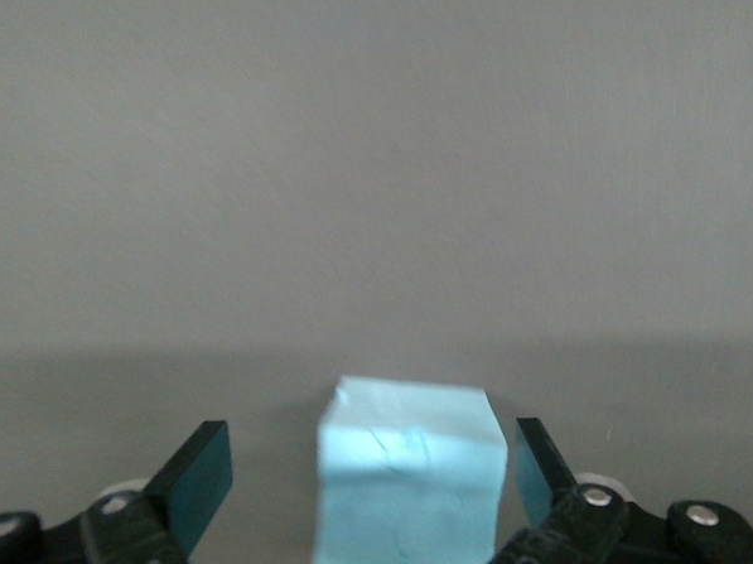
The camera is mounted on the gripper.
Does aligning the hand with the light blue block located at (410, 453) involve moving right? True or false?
true

